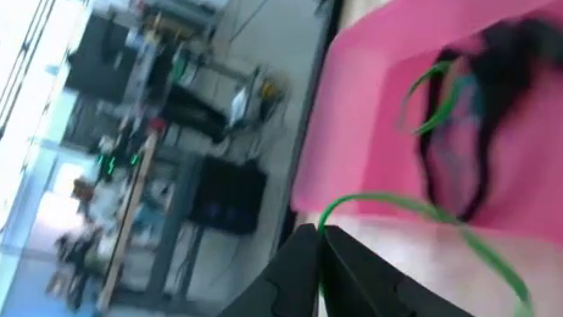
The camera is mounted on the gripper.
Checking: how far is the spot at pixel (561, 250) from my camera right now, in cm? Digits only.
21
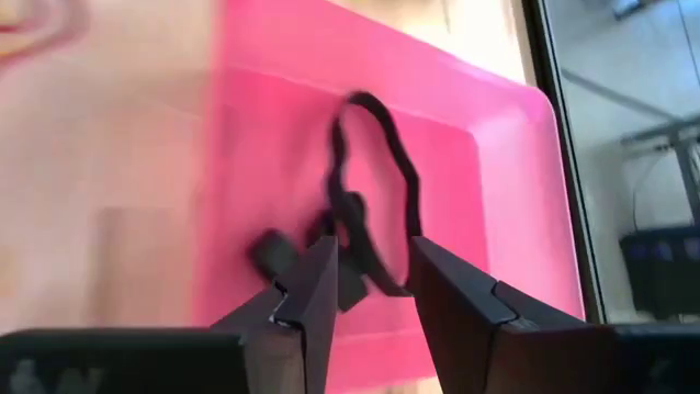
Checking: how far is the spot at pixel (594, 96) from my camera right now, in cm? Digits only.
242
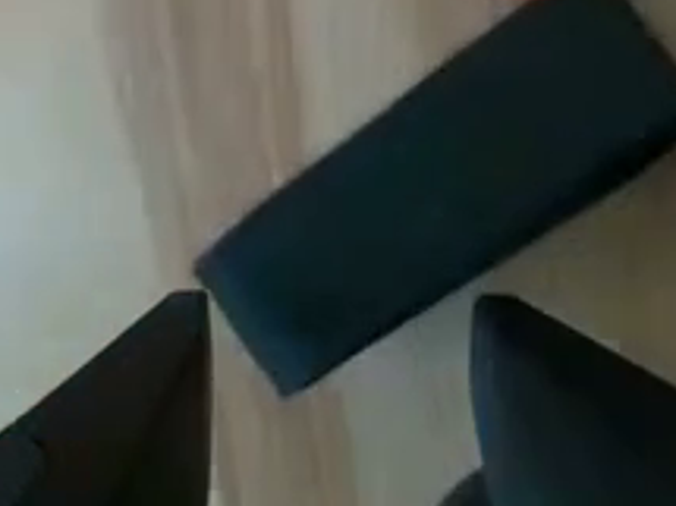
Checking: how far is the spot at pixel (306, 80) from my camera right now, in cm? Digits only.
13
